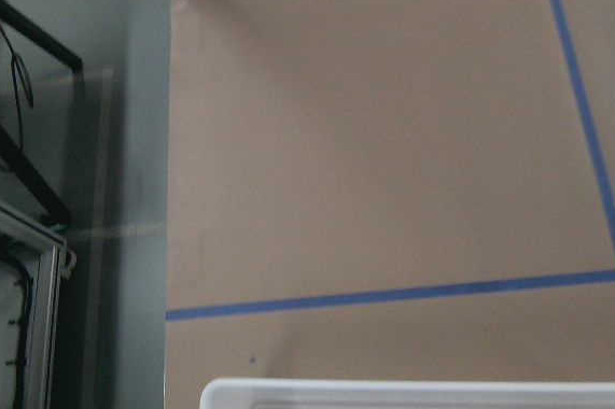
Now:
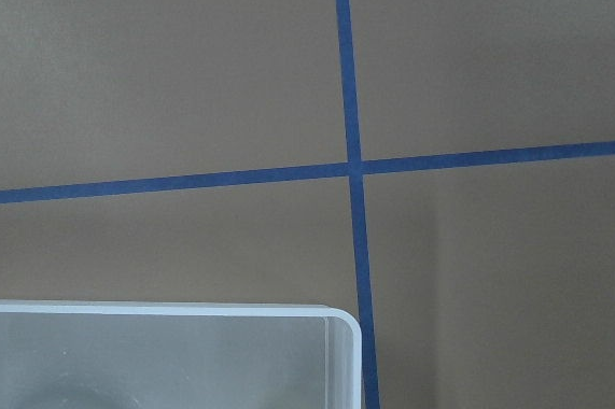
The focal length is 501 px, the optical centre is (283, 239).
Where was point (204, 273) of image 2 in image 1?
[497, 371]
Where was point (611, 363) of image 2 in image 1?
out of view
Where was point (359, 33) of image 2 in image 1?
[609, 165]
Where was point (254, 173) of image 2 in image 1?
[534, 280]
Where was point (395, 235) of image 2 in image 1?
out of view
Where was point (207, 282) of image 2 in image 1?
[501, 379]
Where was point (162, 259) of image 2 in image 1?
[455, 358]
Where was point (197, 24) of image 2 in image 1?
[466, 162]
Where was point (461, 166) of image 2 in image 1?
out of view
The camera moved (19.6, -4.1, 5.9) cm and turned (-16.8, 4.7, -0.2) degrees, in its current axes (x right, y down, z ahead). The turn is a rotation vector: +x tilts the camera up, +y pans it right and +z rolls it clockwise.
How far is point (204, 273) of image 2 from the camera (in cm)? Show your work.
Same point in image 1: (497, 371)
Lens distortion: small
Corrected for the turn = (497, 371) rotated by (16.8, -4.7, 0.2) degrees = (444, 220)
Parallax in x = 444 - 204 = 240 px
Pixels from centre = 444 - 283 = 161 px
Depth = (focal length · move right - pixels from centre · move ahead) / parallax = (501 · 19.6 - 161 · 5.9) / 240 = (9819.6 - 949.9) / 240 = 8869.7 / 240 = 37.0 cm
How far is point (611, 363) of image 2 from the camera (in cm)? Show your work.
Same point in image 1: out of view, so can't triangulate
Estimated depth ≈ 34.7 cm
